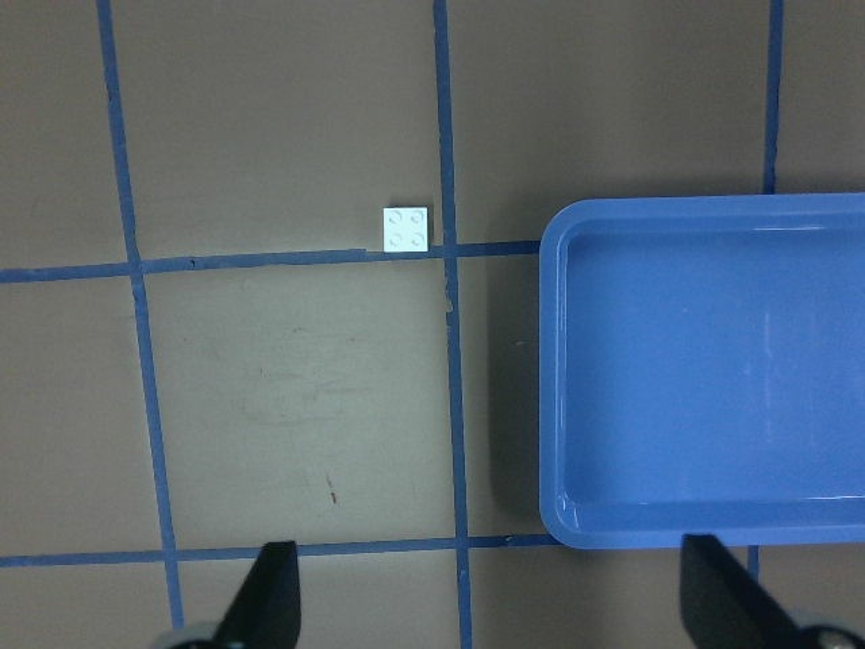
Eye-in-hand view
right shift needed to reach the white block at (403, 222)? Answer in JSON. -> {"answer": false}
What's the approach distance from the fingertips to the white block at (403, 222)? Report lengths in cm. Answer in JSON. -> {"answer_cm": 31.4}
